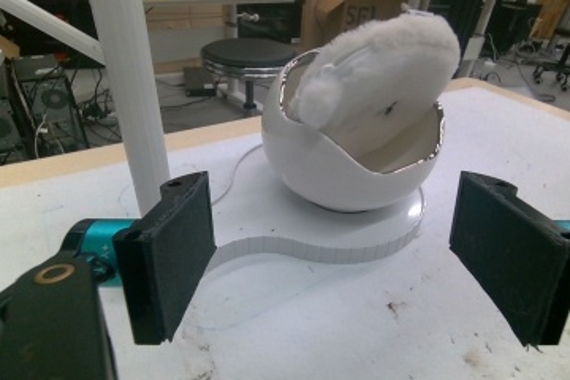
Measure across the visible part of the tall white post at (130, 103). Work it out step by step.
Real size ≈ 2.0 cm
Opposite edges: (116, 107), (157, 98)
Size in the image = √((157 − 116)² + (107 − 98)²) = 42 px
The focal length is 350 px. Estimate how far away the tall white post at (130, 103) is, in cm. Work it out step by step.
Depth = focal length × real size ÷ size in the image = 350 × 2.0 ÷ 42 = 16.7 cm
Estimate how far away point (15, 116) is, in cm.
111.3
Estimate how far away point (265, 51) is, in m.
1.110
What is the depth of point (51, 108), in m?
1.298
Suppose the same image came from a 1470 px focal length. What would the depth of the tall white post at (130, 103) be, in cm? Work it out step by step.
Depth = focal length × real size ÷ size in the image = 1470 × 2.0 ÷ 42 = 70.0 cm
